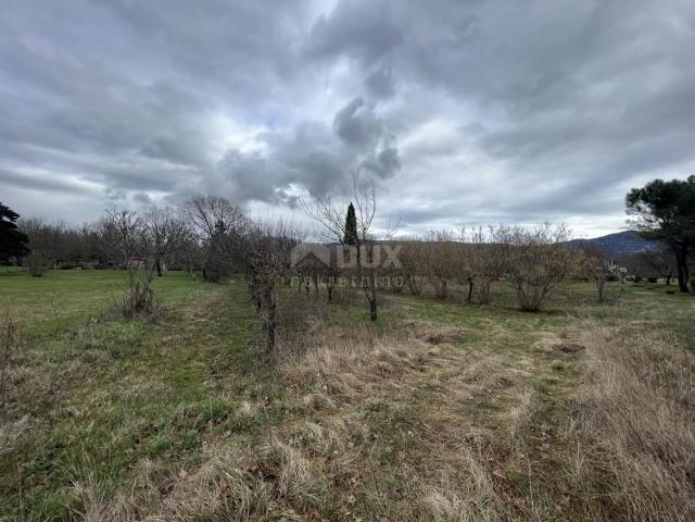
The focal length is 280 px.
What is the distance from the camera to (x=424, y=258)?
18.4 meters

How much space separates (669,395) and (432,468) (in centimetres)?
353

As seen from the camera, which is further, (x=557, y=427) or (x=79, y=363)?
(x=79, y=363)

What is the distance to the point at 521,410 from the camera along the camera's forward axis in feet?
11.5

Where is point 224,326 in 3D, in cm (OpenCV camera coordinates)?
(-397, 212, 895)

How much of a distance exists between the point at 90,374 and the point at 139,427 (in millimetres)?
2620

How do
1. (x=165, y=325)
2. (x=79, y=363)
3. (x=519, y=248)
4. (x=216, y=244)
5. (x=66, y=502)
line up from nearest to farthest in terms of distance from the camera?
(x=66, y=502) < (x=79, y=363) < (x=165, y=325) < (x=519, y=248) < (x=216, y=244)

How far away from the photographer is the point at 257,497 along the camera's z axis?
233 cm

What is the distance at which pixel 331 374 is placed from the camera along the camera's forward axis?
15.8 feet

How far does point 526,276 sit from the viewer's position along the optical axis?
13.4m

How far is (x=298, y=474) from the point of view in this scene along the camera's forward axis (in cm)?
256

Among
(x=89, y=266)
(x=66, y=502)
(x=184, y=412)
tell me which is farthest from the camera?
(x=89, y=266)

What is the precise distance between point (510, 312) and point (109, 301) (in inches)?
702

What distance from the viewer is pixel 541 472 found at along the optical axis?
2.60 metres

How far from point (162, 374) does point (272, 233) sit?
7290 millimetres

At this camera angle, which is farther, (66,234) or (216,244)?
(66,234)

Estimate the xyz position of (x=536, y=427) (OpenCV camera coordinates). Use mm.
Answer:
(2235, 1966, 3271)

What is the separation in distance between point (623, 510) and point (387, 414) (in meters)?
2.22

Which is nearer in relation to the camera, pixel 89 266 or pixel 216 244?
pixel 216 244

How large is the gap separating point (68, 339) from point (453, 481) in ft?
28.0

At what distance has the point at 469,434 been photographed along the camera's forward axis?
3.16 m

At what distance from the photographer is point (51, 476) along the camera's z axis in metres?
2.72

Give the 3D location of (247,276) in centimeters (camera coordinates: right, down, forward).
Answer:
(-373, 59, 1031)
